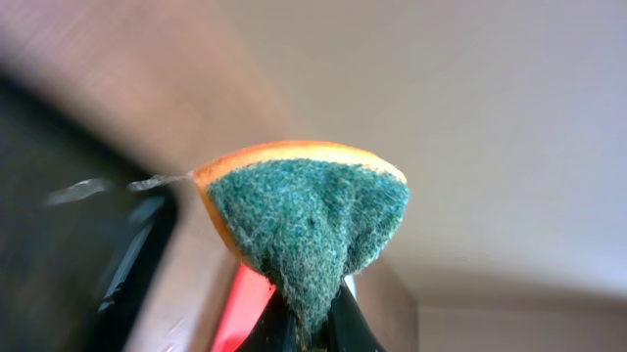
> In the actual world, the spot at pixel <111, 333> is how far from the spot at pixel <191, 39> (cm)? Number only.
32.1
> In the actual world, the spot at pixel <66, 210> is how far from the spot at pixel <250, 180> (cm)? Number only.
23.5
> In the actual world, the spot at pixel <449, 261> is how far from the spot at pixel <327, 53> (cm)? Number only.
70.5
